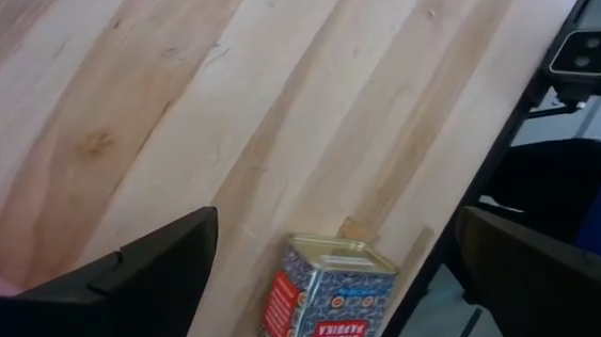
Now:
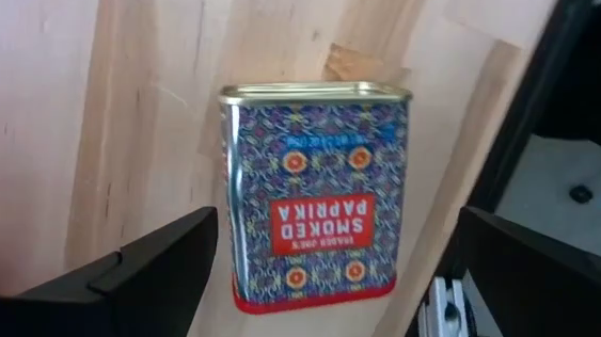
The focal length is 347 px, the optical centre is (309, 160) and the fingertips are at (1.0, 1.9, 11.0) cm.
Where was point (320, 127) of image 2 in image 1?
[357, 285]
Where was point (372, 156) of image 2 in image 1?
[373, 300]
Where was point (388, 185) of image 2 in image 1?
[376, 316]
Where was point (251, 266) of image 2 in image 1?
out of view
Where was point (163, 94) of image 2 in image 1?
[245, 231]
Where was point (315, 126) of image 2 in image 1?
[355, 284]
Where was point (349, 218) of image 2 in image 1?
[352, 334]
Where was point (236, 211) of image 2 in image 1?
[300, 328]
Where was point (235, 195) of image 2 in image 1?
[302, 318]
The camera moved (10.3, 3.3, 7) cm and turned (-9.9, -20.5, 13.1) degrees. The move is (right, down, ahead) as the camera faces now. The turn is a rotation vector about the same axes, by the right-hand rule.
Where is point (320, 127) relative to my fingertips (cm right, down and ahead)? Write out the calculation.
Same point in image 1: (357, 285)
Lens distortion: small
With the camera's turn undone = (357, 285) rotated by (9.9, 20.5, -13.1) degrees = (514, 202)
Disparity in x = 514 − 320 = 194 px
Pixels from centre = 514 − 309 = 205 px
Depth = (focal length × move right − pixels from centre × move ahead) ÷ disparity = (347 × 10.3 − 205 × 7) ÷ 194 = (3574.1 − 1435) ÷ 194 = 2139.1 ÷ 194 = 11.0 cm
Right of the camera = (x − centre x) × depth ÷ focal length = (320 − 309) × 11.0 ÷ 347 = 0.3 cm
Down from the camera = (y − centre y) × depth ÷ focal length = (127 − 160) × 11.0 ÷ 347 = -1.0 cm
From the fingertips = (right, down, depth) − fingertips = (0.3, -1.0, 11.0) − (1.0, 1.9, 11.0) = (-0.7, -2.9, 0.0) cm
Between the fingers? no
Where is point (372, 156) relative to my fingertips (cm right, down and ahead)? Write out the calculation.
Same point in image 1: (373, 300)
Lens distortion: small
With the camera's turn undone = (373, 300) rotated by (9.9, 20.5, -13.1) degrees = (537, 216)
Disparity in x = 537 − 372 = 165 px
Pixels from centre = 537 − 309 = 228 px
Depth = (focal length × move right − pixels from centre × move ahead) ÷ disparity = (347 × 10.3 − 228 × 7) ÷ 165 = (3574.1 − 1596) ÷ 165 = 1978.1 ÷ 165 = 12.0 cm
Right of the camera = (x − centre x) × depth ÷ focal length = (372 − 309) × 12.0 ÷ 347 = 2.2 cm
Down from the camera = (y − centre y) × depth ÷ focal length = (156 − 160) × 12.0 ÷ 347 = -0.1 cm
From the fingertips = (right, down, depth) − fingertips = (2.2, -0.1, 12.0) − (1.0, 1.9, 11.0) = (1.2, -2.0, 1.0) cm
Between the fingers? no
